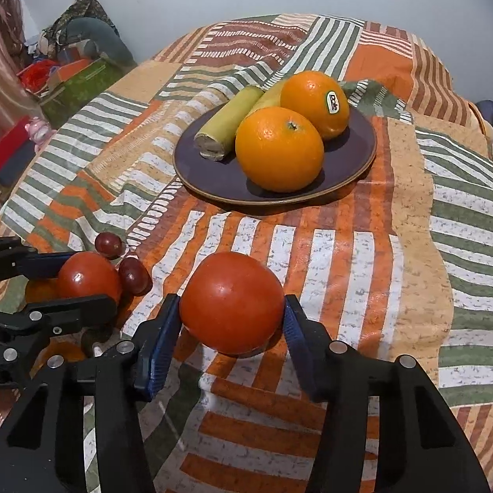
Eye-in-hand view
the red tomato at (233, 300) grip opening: 44 millimetres
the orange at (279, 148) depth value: 144 millimetres
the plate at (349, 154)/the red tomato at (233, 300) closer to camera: the red tomato
